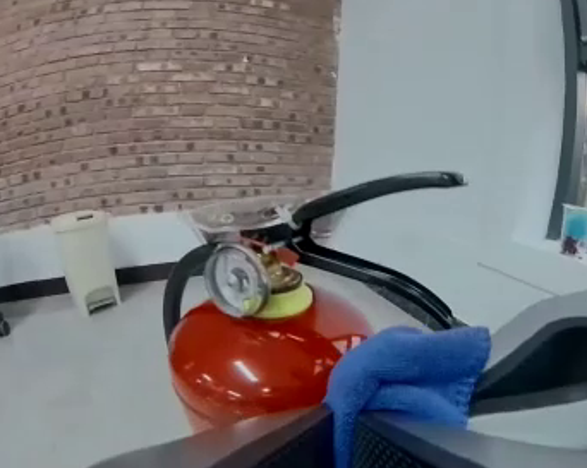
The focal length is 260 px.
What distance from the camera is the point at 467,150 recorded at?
2.343 feet

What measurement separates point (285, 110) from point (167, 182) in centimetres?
72.5

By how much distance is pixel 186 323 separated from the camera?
0.14 m

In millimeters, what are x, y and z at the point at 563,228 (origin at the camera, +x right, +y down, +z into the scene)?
(636, -44, 427)

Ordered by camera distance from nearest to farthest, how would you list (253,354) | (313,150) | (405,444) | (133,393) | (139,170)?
(405,444)
(253,354)
(133,393)
(139,170)
(313,150)

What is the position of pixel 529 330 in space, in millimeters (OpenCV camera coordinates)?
(110, 42, 86)

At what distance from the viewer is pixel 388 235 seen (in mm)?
1069

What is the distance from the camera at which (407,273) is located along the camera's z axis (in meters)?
0.94

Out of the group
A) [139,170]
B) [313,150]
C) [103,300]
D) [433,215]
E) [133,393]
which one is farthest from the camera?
[313,150]

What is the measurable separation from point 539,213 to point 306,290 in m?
0.85

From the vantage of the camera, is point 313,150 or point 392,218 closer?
point 392,218

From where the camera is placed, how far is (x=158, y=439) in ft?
1.37

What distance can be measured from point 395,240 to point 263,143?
2.875 feet

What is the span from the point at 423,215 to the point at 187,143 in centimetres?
115.8

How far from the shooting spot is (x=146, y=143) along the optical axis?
48.95 inches

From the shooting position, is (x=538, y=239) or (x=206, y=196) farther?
(x=206, y=196)

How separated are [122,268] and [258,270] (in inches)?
56.88

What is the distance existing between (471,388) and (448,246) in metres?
0.80

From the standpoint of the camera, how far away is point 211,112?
4.302 feet

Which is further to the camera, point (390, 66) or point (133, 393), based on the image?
point (390, 66)

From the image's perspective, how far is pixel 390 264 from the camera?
105.2 cm

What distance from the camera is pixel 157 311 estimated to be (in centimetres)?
99.2

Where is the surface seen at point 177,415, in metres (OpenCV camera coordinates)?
(-0.280, 0.396, 0.486)
